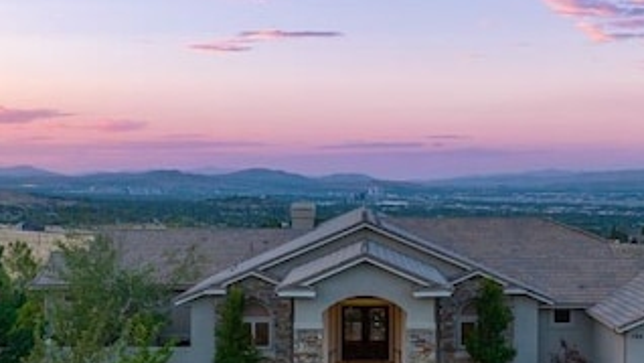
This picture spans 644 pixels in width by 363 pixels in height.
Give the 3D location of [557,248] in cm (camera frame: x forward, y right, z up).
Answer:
(3387, 809, -230)

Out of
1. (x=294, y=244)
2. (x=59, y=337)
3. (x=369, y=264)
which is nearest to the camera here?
(x=59, y=337)

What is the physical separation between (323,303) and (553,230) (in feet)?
41.4

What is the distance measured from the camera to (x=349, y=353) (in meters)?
33.8

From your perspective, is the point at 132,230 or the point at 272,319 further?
the point at 132,230

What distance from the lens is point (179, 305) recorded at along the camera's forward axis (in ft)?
99.2

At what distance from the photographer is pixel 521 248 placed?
33800 millimetres

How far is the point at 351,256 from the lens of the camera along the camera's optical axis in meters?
26.7

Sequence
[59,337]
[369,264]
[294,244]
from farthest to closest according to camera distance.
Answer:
[294,244] → [369,264] → [59,337]

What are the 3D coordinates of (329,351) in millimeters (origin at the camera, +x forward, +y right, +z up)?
(30724, 230, -5231)

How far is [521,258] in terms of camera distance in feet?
108

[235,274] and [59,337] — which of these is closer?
[59,337]

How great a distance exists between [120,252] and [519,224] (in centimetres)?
1419

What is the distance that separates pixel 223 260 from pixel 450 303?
27.8 feet

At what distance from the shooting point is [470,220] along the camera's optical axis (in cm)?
3697

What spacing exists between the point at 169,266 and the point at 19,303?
244 inches

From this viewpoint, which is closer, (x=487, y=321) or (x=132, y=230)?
(x=487, y=321)

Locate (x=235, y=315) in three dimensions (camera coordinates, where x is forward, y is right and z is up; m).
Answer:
(28.56, -2.42, -3.80)

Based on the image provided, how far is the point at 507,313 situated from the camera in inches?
1132

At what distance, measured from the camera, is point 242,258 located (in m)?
34.1

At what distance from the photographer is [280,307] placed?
29.7 metres

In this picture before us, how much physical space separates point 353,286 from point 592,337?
8574 mm

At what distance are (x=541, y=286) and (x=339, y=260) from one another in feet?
25.0
